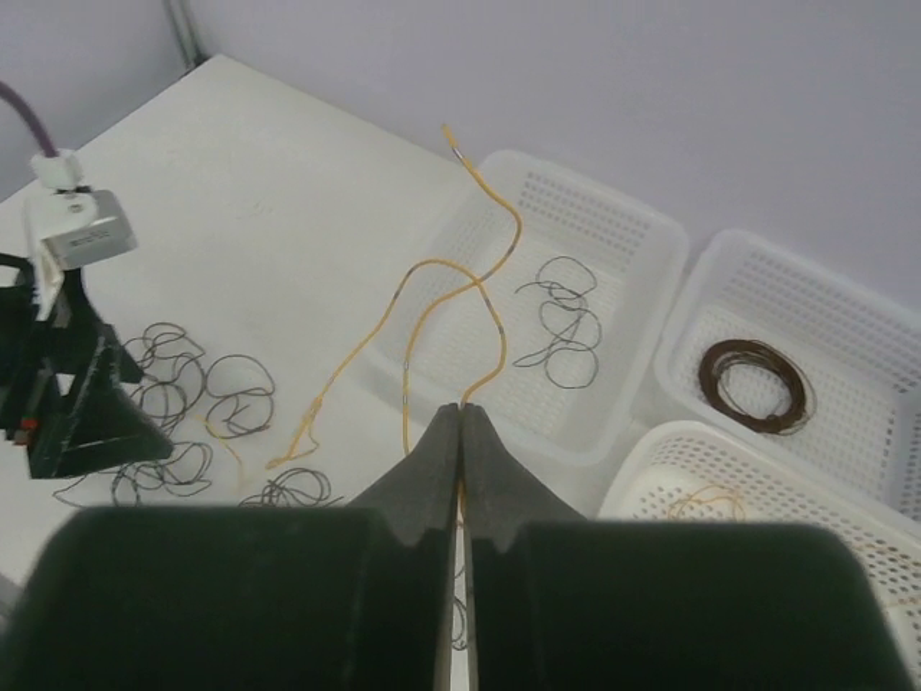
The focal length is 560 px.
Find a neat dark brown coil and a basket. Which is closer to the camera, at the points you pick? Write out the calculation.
Neat dark brown coil: pixel (737, 351), depth ≈ 69.5 cm
Basket: pixel (685, 471), depth ≈ 60.8 cm
Depths: 60.8 < 69.5
Answer: basket
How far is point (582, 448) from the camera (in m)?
0.539
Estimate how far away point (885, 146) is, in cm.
53.5
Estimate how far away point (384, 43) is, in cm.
72.6
